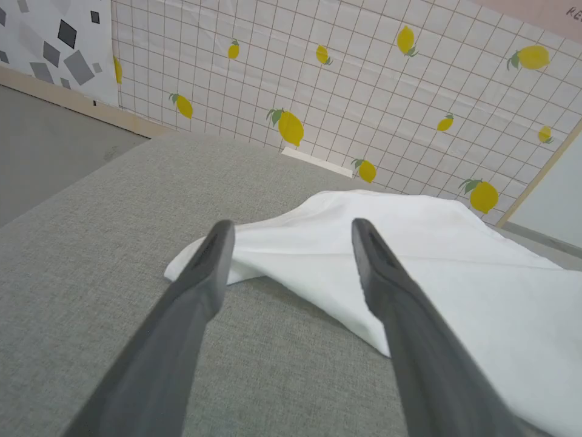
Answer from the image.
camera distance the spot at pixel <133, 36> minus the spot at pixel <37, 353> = 0.68 m
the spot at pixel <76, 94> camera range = 0.98 m
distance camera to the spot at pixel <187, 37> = 0.80 m
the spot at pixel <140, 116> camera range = 0.98 m
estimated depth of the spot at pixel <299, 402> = 0.16 m
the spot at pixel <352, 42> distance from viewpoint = 0.72 m
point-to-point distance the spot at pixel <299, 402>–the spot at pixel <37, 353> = 0.14 m
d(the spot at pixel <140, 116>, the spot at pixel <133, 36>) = 0.25 m
